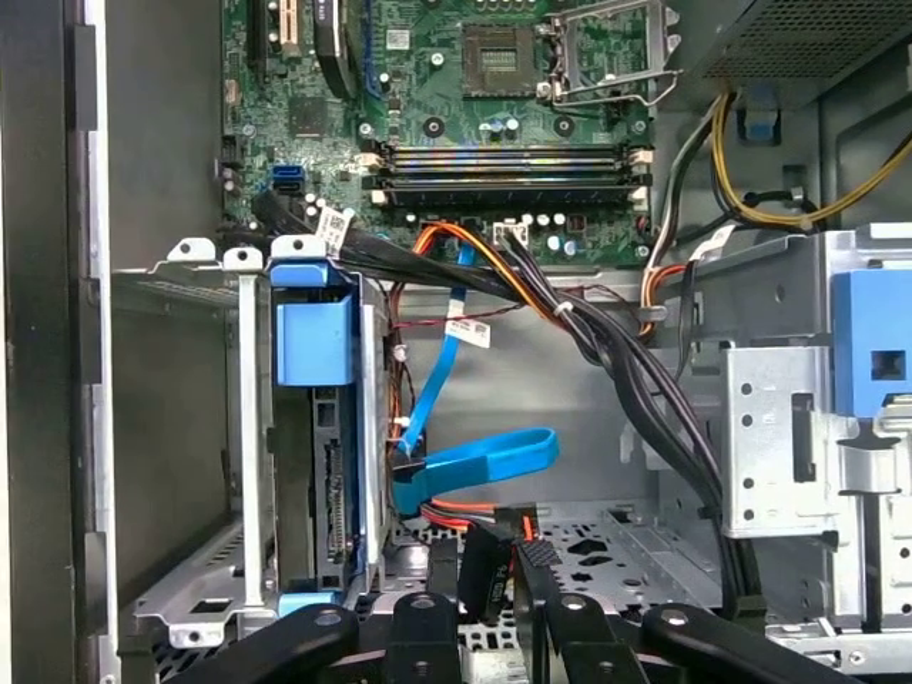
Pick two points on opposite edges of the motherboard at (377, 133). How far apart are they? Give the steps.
True size ≈ 24.4 cm
Edge pixels: (224, 133), (650, 133)
Size in the image = 650 − 224 = 426 px
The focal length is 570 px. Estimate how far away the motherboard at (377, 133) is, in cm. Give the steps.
Depth = focal length × true size / size in the image = 570 × 24.4 / 426 = 32.6 cm
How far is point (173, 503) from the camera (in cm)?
24.8
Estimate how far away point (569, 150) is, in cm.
31.6
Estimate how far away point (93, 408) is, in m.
0.168
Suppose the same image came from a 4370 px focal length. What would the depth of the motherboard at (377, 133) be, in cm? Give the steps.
Depth = focal length × true size / size in the image = 4370 × 24.4 / 426 = 250.3 cm
